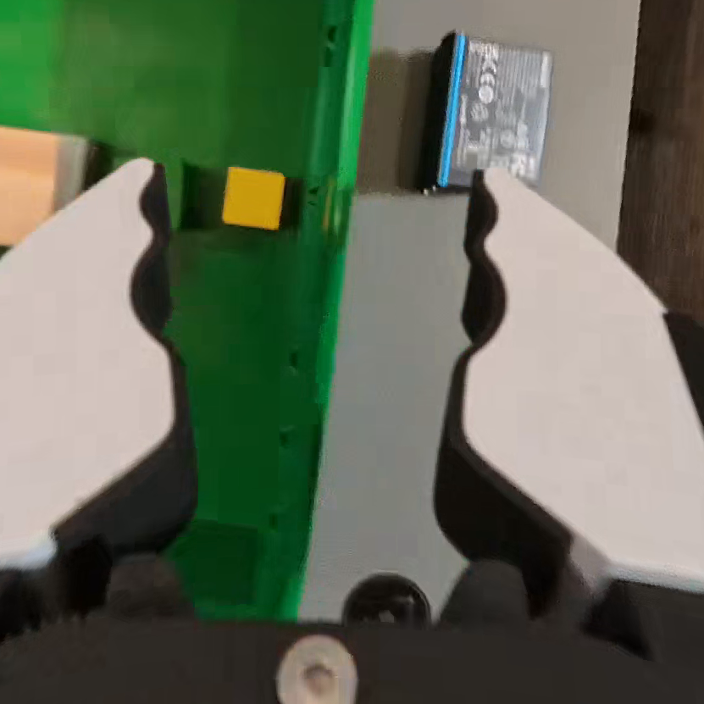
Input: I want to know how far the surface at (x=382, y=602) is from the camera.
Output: 29.8 centimeters.
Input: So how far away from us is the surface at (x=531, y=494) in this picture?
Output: 7.4 centimeters.
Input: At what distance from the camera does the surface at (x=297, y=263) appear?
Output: 25.9 centimeters.
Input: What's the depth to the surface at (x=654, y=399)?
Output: 8.4 centimeters.
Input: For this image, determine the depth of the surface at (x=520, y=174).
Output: 24.2 centimeters.
